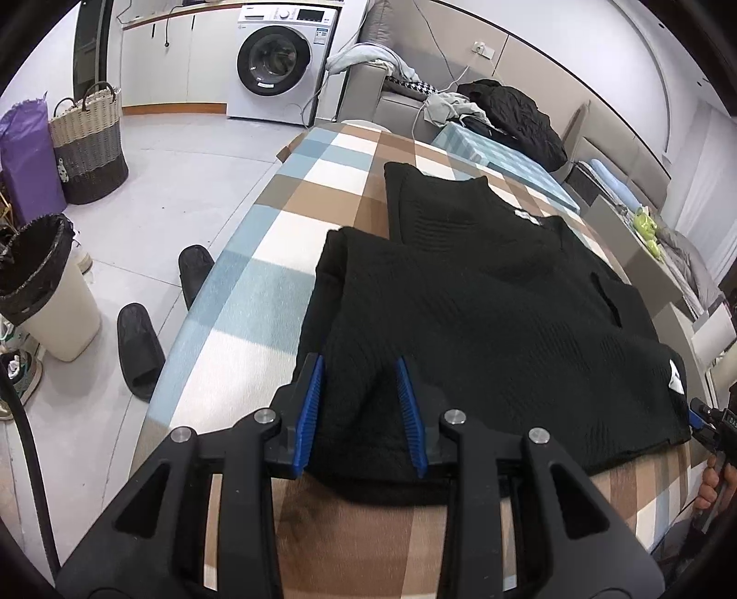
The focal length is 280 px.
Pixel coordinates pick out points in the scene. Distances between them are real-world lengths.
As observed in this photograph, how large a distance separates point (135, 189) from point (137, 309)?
2.570ft

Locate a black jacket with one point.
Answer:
(511, 115)

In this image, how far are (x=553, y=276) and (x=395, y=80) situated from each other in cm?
165.9

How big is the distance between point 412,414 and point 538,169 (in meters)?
1.69

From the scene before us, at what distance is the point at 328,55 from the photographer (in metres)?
1.31

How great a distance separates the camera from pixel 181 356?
0.14m

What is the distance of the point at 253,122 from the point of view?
5.445ft

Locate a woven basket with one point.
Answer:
[88, 143]

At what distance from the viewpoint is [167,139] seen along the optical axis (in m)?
1.33

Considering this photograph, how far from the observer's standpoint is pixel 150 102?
1.49 metres

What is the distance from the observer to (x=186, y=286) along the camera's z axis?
2.336ft

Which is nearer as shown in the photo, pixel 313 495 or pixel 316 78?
pixel 313 495

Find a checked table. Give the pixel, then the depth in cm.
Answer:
(258, 295), 18.0 cm

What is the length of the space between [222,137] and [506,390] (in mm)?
1874

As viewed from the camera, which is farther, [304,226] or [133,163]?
[133,163]

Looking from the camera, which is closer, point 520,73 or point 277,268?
point 277,268

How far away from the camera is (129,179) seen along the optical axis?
1.02 m

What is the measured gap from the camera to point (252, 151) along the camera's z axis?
1.38 metres

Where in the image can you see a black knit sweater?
(484, 314)

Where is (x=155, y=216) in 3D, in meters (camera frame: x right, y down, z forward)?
(-0.817, -0.296, 0.910)

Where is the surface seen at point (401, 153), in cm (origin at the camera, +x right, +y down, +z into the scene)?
(7.3, -21.9, 41.8)

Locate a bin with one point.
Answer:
(42,286)
